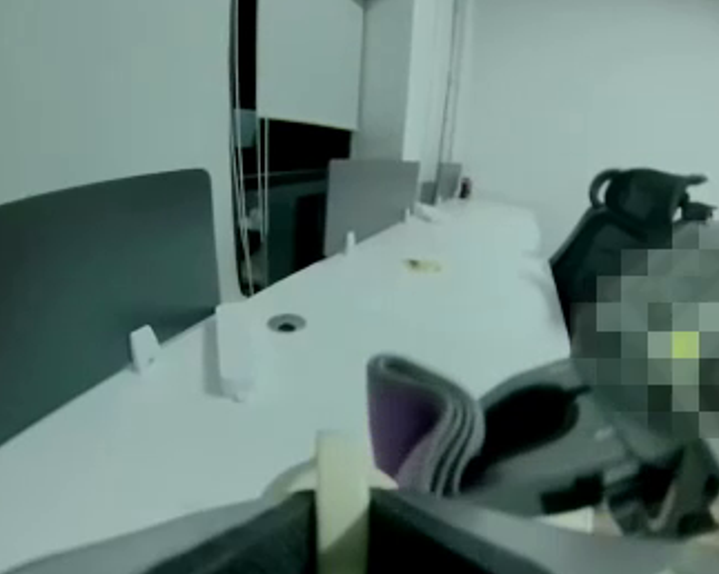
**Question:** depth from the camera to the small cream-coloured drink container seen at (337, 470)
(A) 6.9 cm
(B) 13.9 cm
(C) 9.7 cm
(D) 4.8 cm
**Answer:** C

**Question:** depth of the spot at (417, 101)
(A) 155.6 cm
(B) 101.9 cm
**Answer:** A

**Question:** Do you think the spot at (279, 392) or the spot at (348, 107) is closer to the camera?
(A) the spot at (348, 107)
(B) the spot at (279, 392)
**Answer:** B

